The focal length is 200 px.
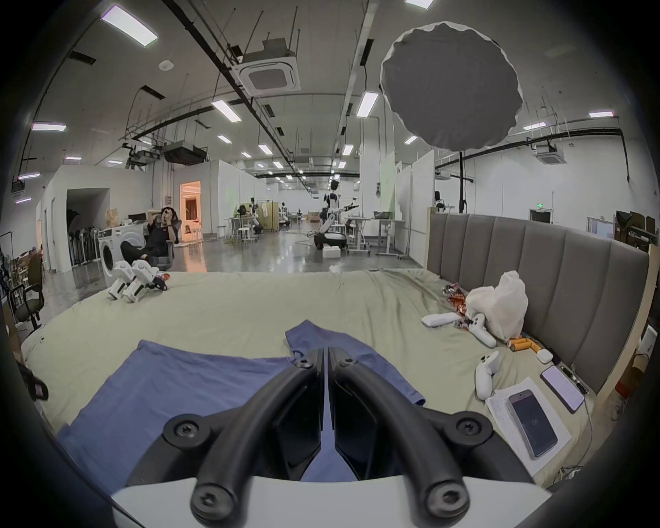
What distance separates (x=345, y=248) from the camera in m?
4.12

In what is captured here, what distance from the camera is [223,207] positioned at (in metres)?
5.93

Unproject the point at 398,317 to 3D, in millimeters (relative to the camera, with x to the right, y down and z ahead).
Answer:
(218, 167, 585)

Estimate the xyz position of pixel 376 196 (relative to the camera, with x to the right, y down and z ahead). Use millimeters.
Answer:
(1396, -2055, 5536)

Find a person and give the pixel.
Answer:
(157, 236)

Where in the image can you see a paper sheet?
(508,428)

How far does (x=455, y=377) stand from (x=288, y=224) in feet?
22.10

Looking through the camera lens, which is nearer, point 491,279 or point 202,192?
point 491,279

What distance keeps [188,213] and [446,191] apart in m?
10.22

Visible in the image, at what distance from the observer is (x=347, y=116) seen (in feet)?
17.23

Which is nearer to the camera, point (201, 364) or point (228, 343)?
point (201, 364)

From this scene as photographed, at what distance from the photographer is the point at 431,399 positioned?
0.28 metres

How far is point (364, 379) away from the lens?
6.7 cm

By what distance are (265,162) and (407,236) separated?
20.212 feet

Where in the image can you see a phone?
[532, 426]

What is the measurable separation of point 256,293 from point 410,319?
598 mm

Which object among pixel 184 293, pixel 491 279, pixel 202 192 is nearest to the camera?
pixel 491 279

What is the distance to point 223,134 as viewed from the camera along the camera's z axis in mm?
5424

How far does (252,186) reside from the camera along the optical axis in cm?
660.6

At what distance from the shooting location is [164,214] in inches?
67.34
